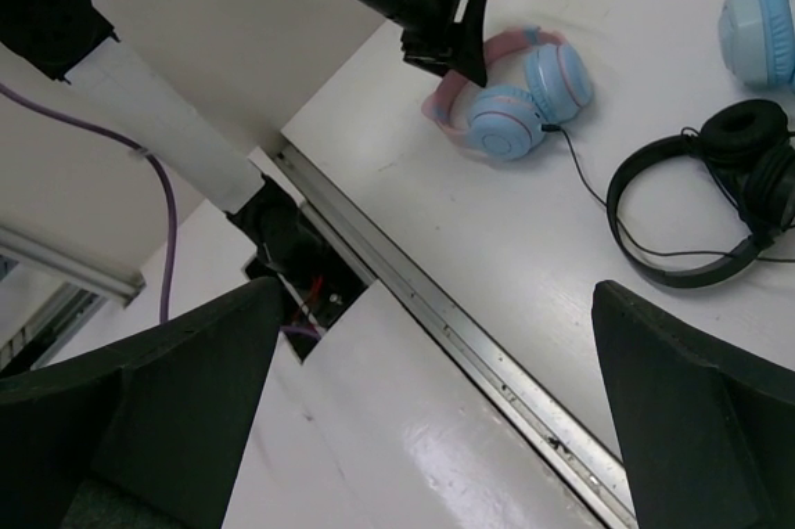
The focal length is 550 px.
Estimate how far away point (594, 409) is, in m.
0.443
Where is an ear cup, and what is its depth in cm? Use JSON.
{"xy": [506, 119], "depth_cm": 57.0}
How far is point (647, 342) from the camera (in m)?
0.106
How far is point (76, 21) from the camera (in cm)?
38.9
